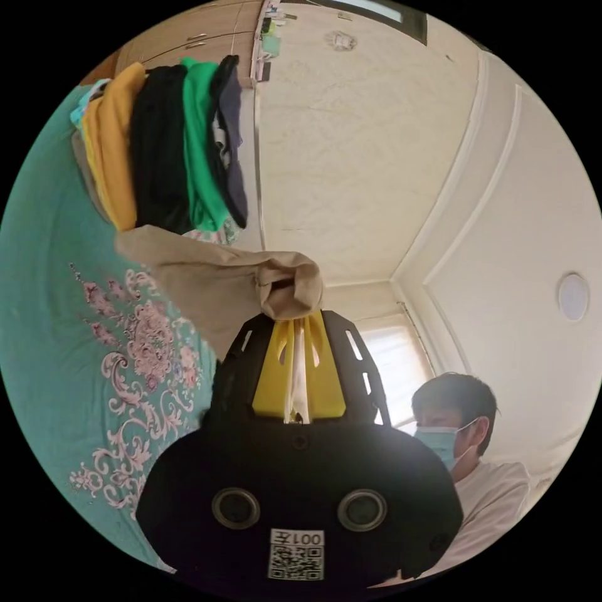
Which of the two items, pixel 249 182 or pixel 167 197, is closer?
pixel 167 197

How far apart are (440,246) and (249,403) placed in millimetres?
2672

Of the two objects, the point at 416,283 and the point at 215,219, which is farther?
the point at 416,283

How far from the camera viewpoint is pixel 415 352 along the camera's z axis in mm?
2268

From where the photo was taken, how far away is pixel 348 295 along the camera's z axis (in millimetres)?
2803

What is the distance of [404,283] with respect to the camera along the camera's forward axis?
2.615 m

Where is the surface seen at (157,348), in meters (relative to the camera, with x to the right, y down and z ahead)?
(-0.456, 0.132, 0.432)

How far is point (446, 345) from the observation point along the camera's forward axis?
6.172 ft

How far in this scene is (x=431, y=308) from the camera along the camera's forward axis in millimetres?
2130

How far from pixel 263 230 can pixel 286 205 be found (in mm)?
379

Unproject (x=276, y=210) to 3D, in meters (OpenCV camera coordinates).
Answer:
(-0.272, -0.960, 1.615)

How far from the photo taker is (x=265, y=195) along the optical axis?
4.767ft

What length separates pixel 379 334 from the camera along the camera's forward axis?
2452 mm

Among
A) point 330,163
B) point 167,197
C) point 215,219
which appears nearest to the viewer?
point 167,197

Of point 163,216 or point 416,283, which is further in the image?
point 416,283

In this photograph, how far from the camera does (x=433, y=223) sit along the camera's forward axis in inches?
71.56

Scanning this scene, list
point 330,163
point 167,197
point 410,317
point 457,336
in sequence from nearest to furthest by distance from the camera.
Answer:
1. point 167,197
2. point 330,163
3. point 457,336
4. point 410,317

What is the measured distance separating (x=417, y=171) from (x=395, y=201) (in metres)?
0.427

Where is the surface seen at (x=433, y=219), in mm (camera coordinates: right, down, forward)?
(1685, -1119, 1769)

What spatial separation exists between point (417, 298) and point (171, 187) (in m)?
2.920

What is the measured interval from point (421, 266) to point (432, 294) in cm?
44.3

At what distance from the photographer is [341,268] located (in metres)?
2.488

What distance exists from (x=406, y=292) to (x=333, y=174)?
2113 millimetres
